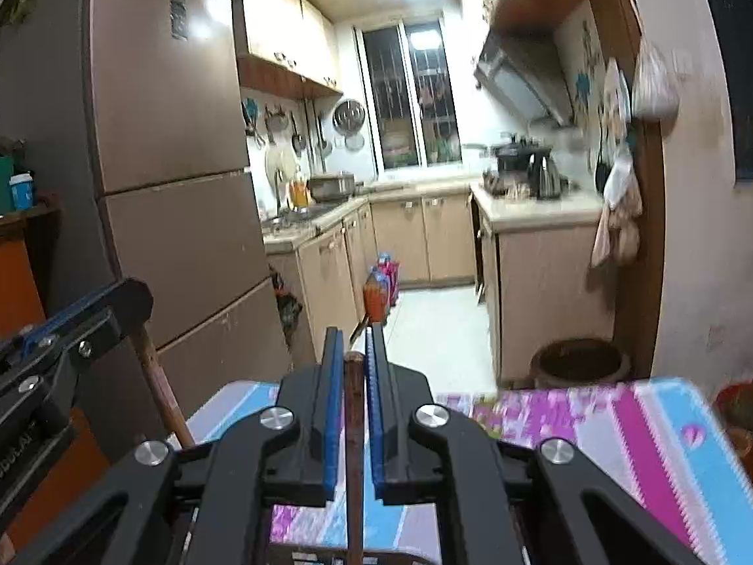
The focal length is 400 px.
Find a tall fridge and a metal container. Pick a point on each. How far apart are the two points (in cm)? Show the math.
Tall fridge: at (117, 86), depth: about 71.8 cm
Metal container: at (328, 186), depth: about 297.9 cm
Gap across the image: about 32.9 cm
Depth gap = 297.9 - 71.8 = 226.1 cm
Distance = sqrt(gap across the image^2 + depth gap^2) = sqrt(32.9^2 + 226.1^2) = 228.5 cm
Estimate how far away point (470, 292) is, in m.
2.920
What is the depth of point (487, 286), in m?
1.929
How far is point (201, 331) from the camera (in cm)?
94.2
